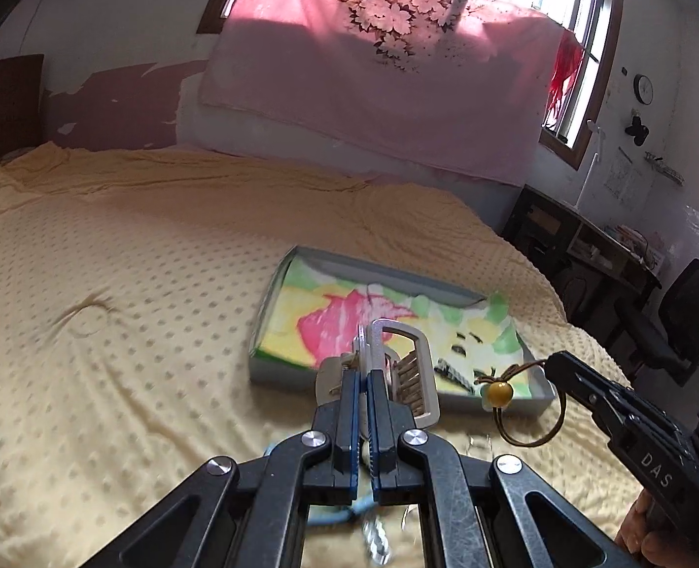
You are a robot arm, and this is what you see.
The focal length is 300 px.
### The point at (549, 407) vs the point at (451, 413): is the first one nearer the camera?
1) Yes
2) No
2)

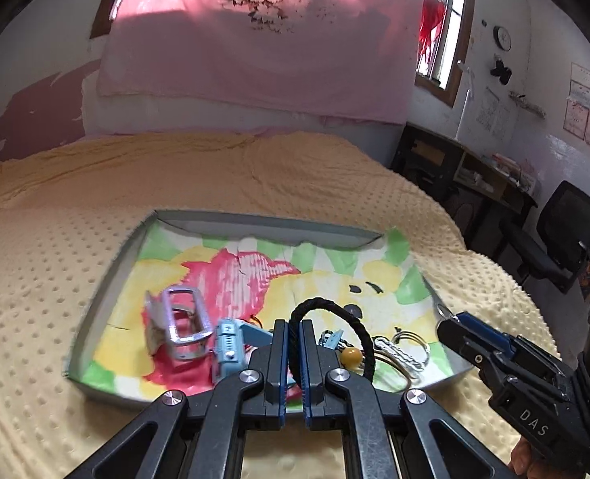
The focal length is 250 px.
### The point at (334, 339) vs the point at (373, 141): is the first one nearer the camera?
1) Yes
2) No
1)

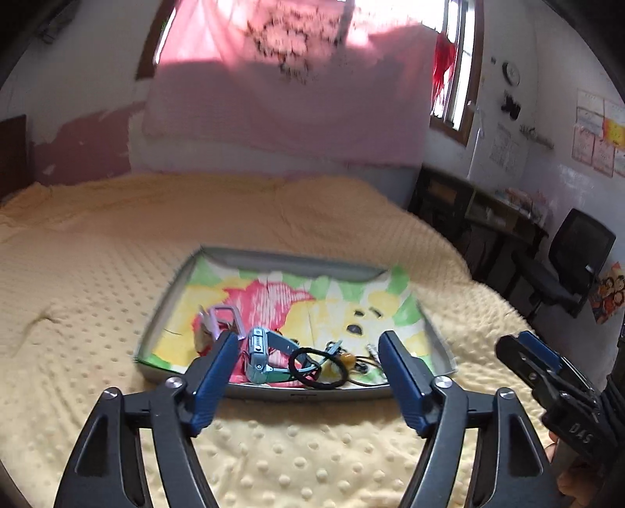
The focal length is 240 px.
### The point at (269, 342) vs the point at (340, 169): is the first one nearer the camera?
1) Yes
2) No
1)

